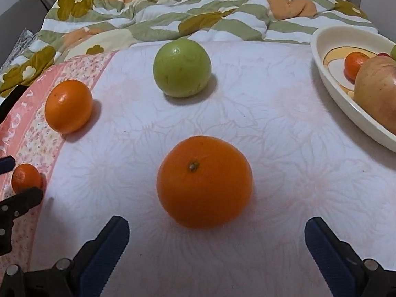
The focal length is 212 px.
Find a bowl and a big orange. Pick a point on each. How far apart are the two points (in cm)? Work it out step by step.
Bowl: pixel (335, 90), depth ≈ 14.6 cm
Big orange: pixel (204, 181), depth ≈ 10.9 cm
Offset across the image ≈ 12.4 cm
Depth offset = 14.6 − 10.9 = 3.7 cm
Total distance = √(offset across the image² + depth offset²) = √(12.4² + 3.7²) = 12.9 cm
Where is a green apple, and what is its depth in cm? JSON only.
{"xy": [182, 68], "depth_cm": 16.3}
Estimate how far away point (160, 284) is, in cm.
12.3
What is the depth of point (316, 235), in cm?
9.1
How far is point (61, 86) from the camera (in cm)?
16.4
